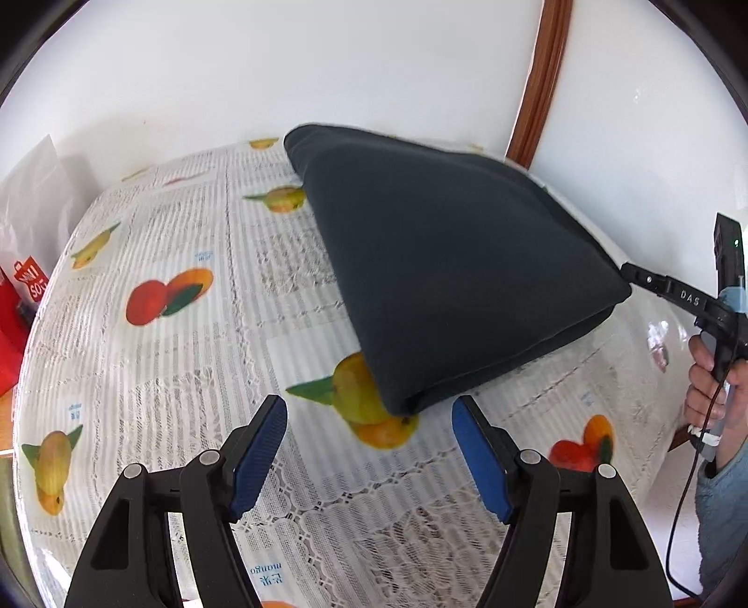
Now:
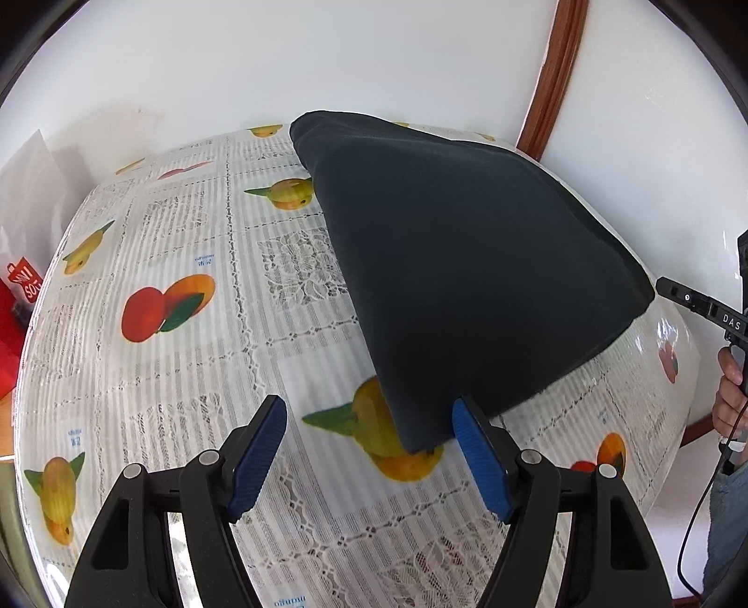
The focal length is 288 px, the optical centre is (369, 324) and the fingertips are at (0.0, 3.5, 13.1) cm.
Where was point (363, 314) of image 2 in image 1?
[352, 305]
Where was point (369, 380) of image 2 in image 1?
[349, 356]
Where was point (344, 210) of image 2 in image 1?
[333, 211]
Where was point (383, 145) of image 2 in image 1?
[369, 150]
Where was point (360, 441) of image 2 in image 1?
[339, 409]
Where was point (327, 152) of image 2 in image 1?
[316, 156]
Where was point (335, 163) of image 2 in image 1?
[324, 166]
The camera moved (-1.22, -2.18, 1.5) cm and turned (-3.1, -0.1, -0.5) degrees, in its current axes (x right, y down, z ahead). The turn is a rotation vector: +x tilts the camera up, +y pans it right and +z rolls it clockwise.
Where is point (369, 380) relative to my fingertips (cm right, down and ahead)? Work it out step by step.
In image 1: (349, 356)
Lens distortion: small
Without the rotation = (349, 356) rotated by (3.1, 0.1, 0.5) degrees = (349, 340)
Disparity in y = 340 - 380 = -40 px
Pixels from centre = 340 - 324 = 16 px
Depth = (focal length * move down - pixels from centre * move ahead) / disparity = (288 * (-2.18) - 16 * 1.5) / (-40) = (-627.84 - 24) / (-40) = -651.84 / (-40) = 16.3 cm
Right of the camera = (x - centre x) * depth / focal length = (369 - 369) * 16.3 / 288 = 0.0 cm
Down from the camera = (y - centre y) * depth / focal length = (380 - 324) * 16.3 / 288 = 3.2 cm
From the fingertips = (right, down, depth) - fingertips = (0.0, 3.2, 16.3) - (0.0, 3.5, 13.1) = (0.0, -0.3, 3.2) cm
Is that point where the fingertips would close? no
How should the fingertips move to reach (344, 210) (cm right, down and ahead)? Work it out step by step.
In image 1: (333, 211)
Lens distortion: too large to triangulate
Estimated depth ~ 17.6 cm
Right of the camera ~ -1.6 cm
Down from the camera ~ -7.4 cm
From the fingertips = (right, down, depth) - fingertips = (-1.6, -7.4, 17.6) - (0.0, 3.5, 13.1) = (-1.6, -10.9, 4.5) cm
Is that point where the fingertips would close? no
